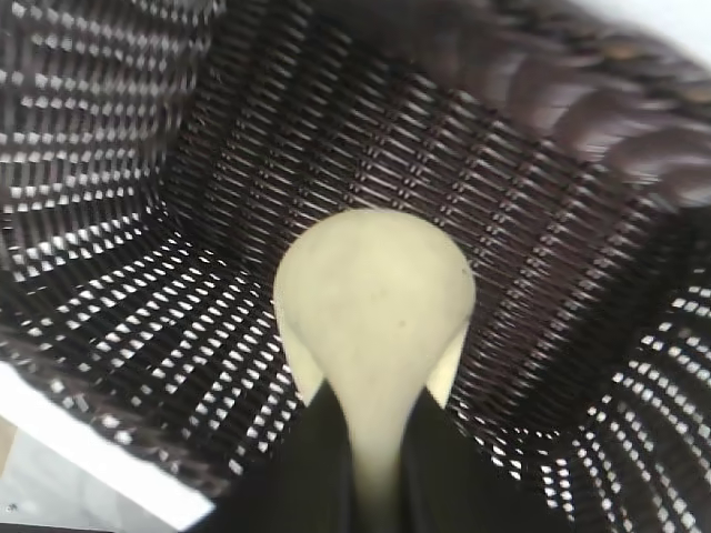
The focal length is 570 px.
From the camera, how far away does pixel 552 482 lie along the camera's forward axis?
9.92 inches

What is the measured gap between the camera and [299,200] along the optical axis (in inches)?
9.69

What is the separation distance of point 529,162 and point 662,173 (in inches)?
1.93

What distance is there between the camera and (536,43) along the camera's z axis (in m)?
0.21

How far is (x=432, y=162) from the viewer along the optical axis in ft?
0.77

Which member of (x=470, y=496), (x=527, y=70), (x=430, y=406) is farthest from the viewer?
(x=527, y=70)

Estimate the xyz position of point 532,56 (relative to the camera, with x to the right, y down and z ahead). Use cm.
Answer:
(6.5, -7.4, 21.5)

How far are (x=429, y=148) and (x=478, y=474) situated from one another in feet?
0.57

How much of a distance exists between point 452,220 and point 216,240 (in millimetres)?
105

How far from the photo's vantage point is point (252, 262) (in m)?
0.26

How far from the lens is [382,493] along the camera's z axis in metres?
0.08

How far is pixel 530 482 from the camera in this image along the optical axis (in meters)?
0.25

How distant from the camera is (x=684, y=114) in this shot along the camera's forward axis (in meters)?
0.21

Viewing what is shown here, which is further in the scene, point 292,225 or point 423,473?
point 292,225

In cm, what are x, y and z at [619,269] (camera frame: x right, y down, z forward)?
(10.6, 0.6, 23.4)

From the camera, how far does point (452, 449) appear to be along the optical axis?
0.270 feet

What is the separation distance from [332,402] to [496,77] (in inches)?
6.51

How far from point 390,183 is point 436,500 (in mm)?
181

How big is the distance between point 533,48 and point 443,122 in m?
0.04

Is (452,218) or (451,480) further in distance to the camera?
(452,218)

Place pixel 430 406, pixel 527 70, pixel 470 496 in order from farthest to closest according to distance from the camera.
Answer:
1. pixel 527 70
2. pixel 430 406
3. pixel 470 496

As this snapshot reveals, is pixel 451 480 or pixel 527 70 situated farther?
pixel 527 70

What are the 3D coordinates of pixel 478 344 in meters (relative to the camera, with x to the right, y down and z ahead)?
(0.052, 0.040, 0.249)
